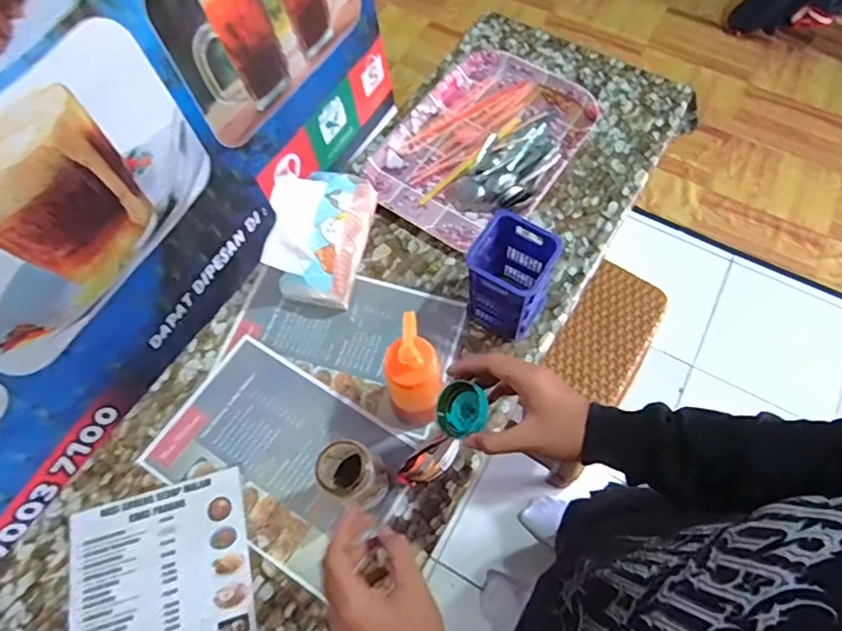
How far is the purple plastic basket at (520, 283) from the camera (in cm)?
77.4
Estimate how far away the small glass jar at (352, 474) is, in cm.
65.9
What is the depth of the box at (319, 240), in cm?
81.8
